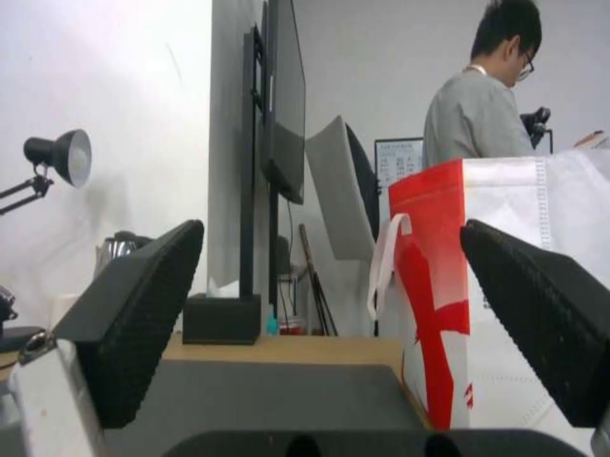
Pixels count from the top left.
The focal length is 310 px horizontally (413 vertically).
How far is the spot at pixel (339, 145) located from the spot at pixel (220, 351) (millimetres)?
About 1267 mm apart.

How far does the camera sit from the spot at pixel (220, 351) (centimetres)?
79.8 cm from the camera.

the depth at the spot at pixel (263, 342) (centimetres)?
Looks like 89.2 cm.

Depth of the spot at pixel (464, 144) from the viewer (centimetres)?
It's about 107.4 cm away.

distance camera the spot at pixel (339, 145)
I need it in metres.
1.826 m from the camera.

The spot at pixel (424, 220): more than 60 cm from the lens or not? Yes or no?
No.

